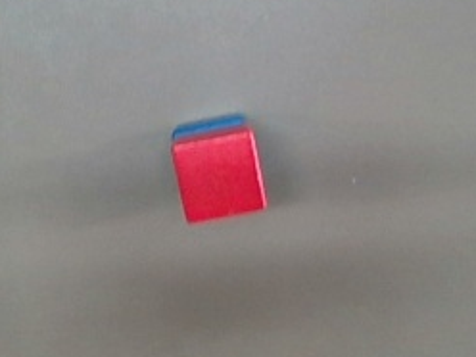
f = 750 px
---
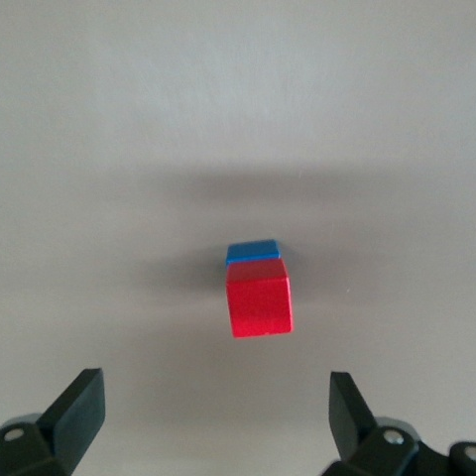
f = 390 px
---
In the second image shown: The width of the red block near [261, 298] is 5 centimeters.
